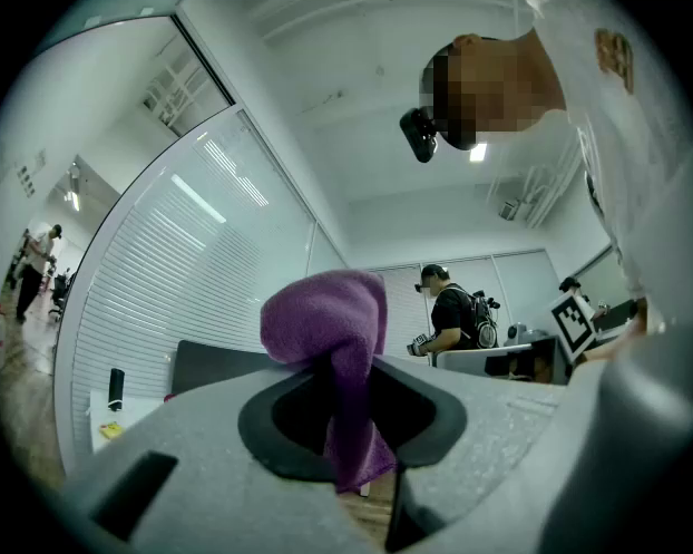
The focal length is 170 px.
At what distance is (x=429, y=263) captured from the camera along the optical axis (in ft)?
8.260

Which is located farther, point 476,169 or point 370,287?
point 476,169

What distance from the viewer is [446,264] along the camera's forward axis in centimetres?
245.5

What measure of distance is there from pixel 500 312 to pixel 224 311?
124.25 inches

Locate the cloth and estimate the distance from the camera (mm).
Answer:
(327, 317), 100 mm

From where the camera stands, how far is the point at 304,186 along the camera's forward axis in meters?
1.596

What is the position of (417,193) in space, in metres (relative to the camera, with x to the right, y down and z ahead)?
(1.414, -1.678, 3.007)

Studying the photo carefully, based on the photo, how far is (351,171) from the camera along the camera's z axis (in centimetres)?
261.8

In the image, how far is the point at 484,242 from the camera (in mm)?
2316

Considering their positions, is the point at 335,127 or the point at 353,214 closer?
the point at 335,127

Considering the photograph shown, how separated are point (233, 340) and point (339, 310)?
0.910 metres

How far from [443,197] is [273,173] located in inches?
119.86

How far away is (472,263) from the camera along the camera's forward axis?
2.315m

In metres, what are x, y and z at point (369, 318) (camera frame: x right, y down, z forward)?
(0.014, 0.026, 0.103)

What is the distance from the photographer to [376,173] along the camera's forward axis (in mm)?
2656

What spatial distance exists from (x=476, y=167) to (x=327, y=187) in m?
2.704

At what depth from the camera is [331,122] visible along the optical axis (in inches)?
71.66
